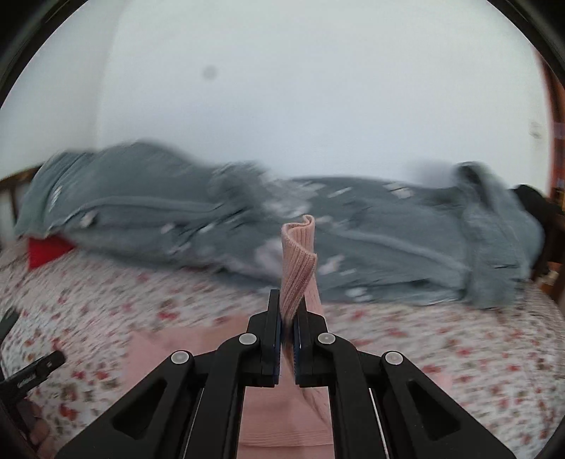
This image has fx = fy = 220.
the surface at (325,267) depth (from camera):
41.6 centimetres
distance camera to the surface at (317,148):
66.4 centimetres
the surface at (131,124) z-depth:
67.4 centimetres
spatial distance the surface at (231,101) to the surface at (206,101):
9.8 centimetres
